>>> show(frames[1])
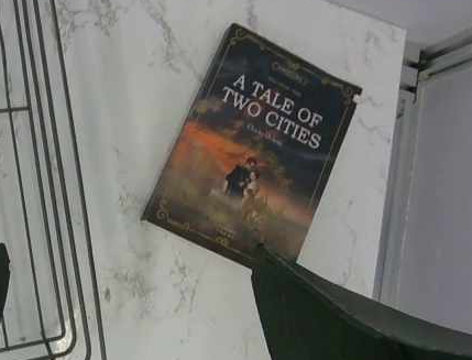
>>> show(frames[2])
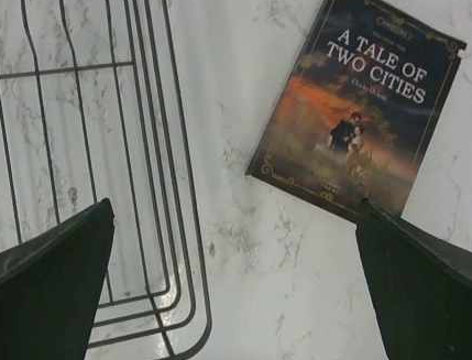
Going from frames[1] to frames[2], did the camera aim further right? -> No
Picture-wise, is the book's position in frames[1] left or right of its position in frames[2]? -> Left
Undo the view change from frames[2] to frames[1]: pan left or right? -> Left
